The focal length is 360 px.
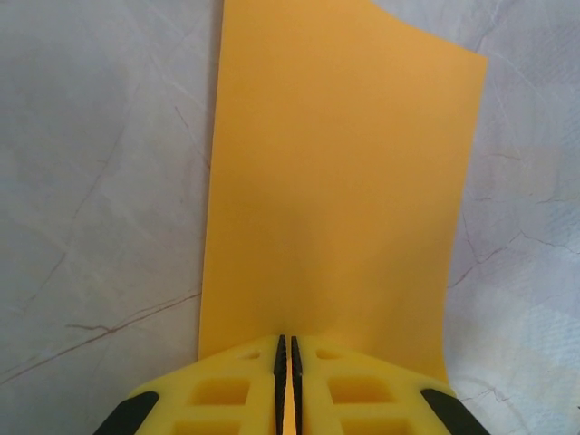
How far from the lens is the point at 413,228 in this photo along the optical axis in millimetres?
114

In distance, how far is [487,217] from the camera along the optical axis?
0.140 metres

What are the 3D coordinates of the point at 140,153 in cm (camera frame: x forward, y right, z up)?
(6.4, -2.6, 1.2)

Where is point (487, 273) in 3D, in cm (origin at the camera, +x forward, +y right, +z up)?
(15.1, 8.6, -2.3)

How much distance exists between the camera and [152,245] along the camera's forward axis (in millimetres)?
69

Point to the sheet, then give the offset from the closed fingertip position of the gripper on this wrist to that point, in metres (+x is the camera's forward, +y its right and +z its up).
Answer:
(335, 182), offset (-0.001, 0.012, 0.044)

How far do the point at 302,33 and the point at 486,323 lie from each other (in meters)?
0.151

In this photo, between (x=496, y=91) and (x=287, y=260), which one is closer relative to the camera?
(x=287, y=260)

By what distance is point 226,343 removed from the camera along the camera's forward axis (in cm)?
8.4

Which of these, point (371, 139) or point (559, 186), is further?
point (559, 186)

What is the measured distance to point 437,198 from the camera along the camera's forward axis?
0.117 m

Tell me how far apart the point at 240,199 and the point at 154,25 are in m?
0.036

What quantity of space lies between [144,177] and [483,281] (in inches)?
5.65

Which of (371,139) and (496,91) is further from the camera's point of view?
(496,91)

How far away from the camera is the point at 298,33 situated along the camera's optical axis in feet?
0.248

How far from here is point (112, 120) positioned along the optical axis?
61 mm

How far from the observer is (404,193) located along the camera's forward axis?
10.7cm

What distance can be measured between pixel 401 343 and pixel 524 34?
118 mm
